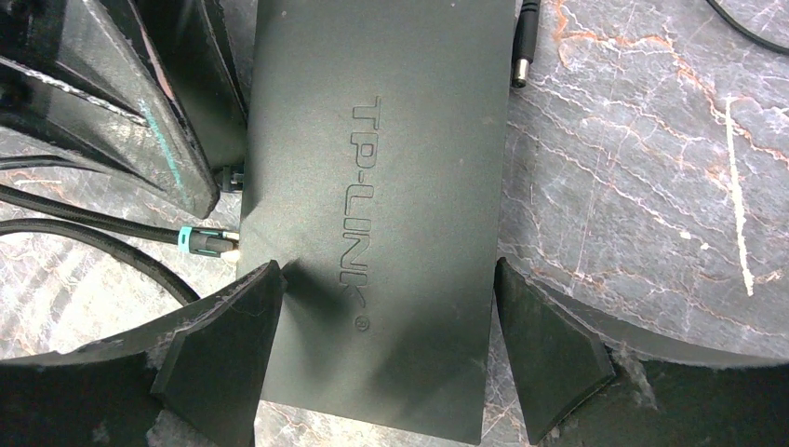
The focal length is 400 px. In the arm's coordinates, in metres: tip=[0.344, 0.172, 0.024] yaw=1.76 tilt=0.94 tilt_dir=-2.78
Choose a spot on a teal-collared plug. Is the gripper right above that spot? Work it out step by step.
Teal-collared plug: at (212, 242)
Spot straight below the gripper: (388, 270)
Gap right in the picture ~ -0.077 m
Gap up in the picture ~ 0.010 m
Picture right, in the arm's axes = (cos(yaw), sin(yaw)) = (cos(1.76), sin(1.76)) = (-0.188, 0.982)
Picture up, in the arm's axes = (-sin(yaw), cos(yaw)) = (-0.982, -0.188)
Move = gap right * picture right + gap up * picture up = -0.077 * (-0.188, 0.982) + 0.010 * (-0.982, -0.188) = (0.005, -0.077) m
Target = tip + move = (0.344, 0.172) + (0.005, -0.077) = (0.349, 0.095) m
Distance to move = sqrt(0.005**2 + (-0.077)**2) = 0.077 m
Lined up (within 0.02 m)? 0.077 >= 0.02, so no
